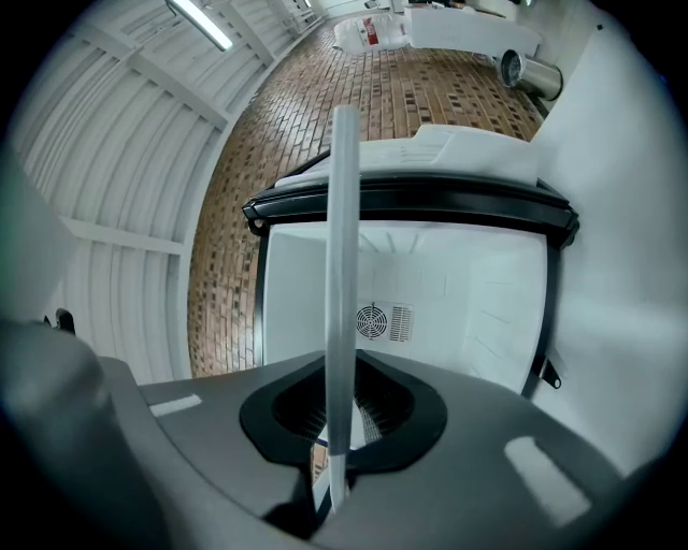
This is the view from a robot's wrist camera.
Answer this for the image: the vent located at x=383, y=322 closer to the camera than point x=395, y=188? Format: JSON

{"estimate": false}

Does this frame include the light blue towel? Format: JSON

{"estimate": false}

